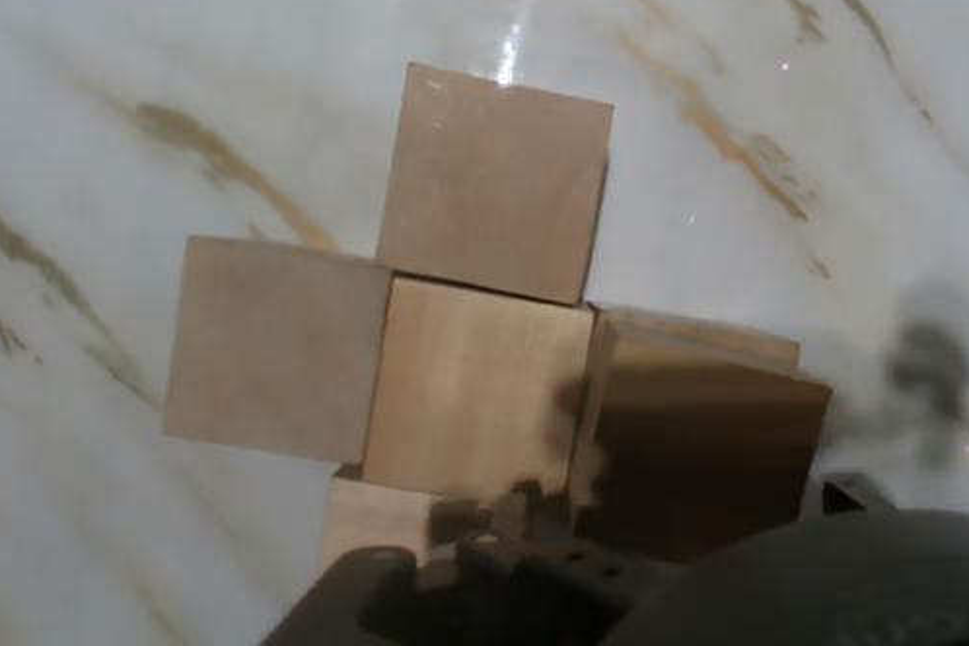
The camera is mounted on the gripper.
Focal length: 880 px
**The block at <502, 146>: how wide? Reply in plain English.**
Probably around 5.8 centimetres.

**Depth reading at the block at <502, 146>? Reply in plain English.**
The camera is 24.4 centimetres from the block at <502, 146>.

